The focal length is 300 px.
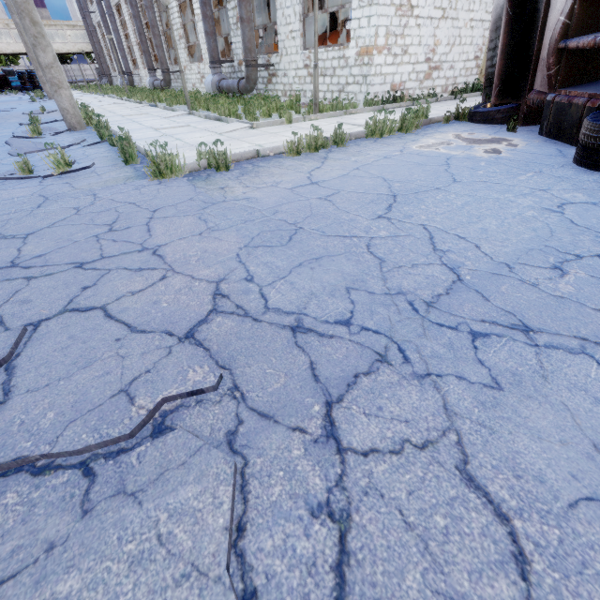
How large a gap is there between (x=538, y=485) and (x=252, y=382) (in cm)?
121

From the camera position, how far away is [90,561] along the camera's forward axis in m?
0.95

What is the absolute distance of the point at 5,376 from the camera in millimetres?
1594

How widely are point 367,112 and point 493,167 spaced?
703 centimetres

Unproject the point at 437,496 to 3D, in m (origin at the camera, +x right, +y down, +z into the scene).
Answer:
(0.49, 0.70, 1.07)

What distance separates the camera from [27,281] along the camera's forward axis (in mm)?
2342

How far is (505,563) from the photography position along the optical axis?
0.92 m

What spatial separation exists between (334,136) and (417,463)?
19.6 feet

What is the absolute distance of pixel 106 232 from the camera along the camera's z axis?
3037mm

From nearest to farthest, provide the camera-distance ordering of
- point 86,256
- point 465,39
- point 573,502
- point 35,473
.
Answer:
1. point 573,502
2. point 35,473
3. point 86,256
4. point 465,39

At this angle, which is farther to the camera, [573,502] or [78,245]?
[78,245]

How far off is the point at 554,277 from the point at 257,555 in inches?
96.0

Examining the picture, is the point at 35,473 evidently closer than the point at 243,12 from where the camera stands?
Yes

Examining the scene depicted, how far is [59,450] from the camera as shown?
120cm

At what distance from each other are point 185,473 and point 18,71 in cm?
7514

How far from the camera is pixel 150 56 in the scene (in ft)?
79.7

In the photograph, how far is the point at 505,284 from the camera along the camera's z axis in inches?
81.3

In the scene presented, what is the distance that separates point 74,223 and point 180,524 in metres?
3.43

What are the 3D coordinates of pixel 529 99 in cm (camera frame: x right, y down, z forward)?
(480, -419, 629)

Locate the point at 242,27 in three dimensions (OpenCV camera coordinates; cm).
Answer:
(-240, -1133, 1248)

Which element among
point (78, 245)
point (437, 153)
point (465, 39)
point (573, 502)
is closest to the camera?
point (573, 502)

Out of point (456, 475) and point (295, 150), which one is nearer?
point (456, 475)

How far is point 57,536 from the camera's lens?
101 cm
